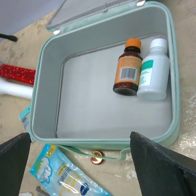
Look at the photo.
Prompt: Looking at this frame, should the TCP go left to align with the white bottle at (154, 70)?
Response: Nope

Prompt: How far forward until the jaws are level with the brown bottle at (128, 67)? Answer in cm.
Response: 17.9 centimetres

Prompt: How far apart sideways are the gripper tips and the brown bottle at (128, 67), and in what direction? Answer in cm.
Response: Right: 8.3 centimetres

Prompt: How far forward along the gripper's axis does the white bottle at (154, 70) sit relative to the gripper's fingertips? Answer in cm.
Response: 15.5 centimetres

